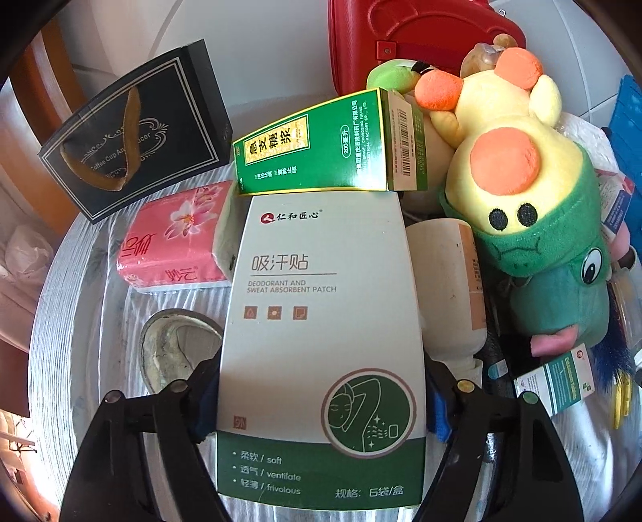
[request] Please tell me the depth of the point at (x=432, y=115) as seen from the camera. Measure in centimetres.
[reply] approx. 15.6 cm
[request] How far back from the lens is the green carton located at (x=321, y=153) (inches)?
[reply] approx. 5.0 in
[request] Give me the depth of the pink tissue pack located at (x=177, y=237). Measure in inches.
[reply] approx. 6.8 in
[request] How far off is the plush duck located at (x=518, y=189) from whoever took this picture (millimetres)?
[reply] approx. 95 mm
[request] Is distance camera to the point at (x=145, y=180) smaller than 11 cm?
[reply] nope
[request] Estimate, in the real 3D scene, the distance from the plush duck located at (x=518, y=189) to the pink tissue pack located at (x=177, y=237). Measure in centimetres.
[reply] approx. 23.4 cm
